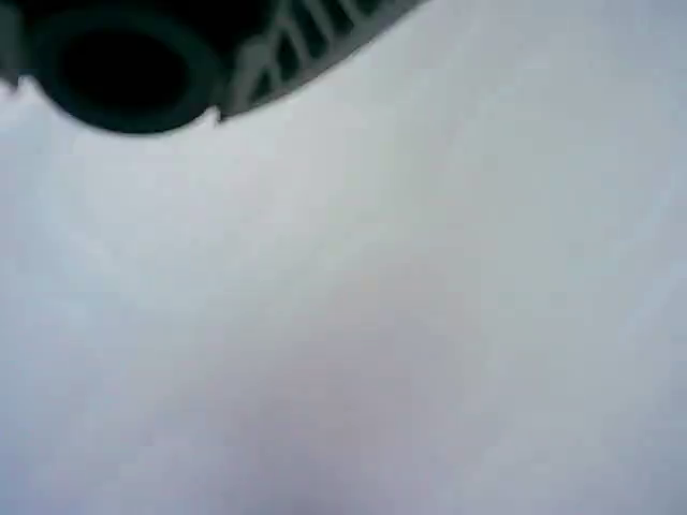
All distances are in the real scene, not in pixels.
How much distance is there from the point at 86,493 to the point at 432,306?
21.0 centimetres

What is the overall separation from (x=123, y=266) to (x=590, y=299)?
0.28 meters

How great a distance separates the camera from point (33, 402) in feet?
0.85

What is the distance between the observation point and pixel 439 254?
29.5 cm

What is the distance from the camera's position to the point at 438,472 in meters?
0.27

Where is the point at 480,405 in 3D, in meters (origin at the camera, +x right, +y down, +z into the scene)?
(0.081, 0.088, 0.278)

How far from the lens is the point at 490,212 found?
30.3 cm

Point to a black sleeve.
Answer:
(123, 76)

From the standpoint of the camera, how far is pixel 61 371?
0.26 m

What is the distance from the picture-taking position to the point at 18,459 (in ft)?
0.82

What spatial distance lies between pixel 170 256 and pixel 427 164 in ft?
0.54

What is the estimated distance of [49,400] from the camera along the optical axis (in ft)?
0.85

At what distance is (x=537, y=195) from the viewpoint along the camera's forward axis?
307mm

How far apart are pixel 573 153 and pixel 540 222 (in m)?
0.05

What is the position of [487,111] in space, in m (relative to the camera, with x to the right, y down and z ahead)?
(0.097, -0.090, 0.316)
